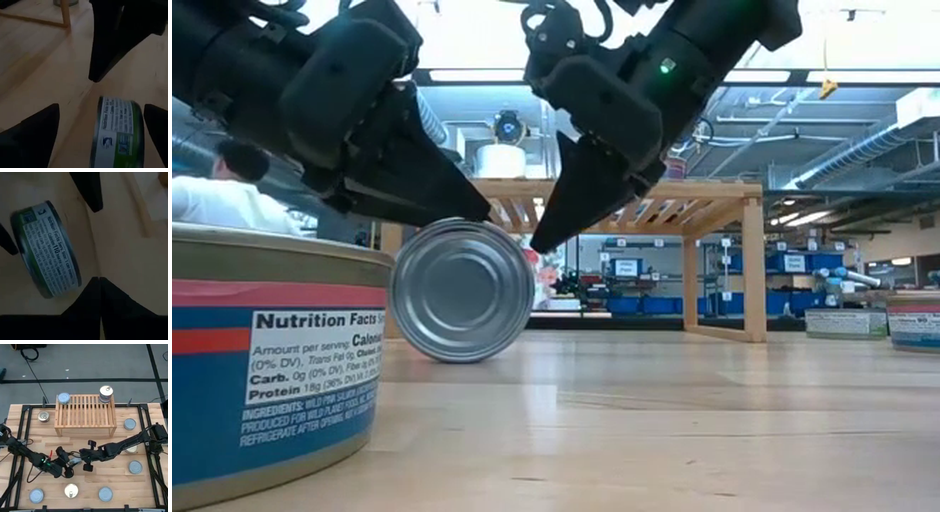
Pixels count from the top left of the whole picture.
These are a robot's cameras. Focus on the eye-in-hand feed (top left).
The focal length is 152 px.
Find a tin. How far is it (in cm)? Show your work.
Position in the image: (119, 132)
Opposite edges: (94, 131), (144, 134)
Size in pixels = sqrt((144 - 94)^2 + (134 - 131)^2) = 50 px
True size: about 3.3 cm
Distance = focal length * true size / size in pixels = 152 * 3.3 / 50 = 10.0 cm
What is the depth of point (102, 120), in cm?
10.6
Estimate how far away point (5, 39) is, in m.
0.344
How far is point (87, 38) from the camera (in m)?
0.334
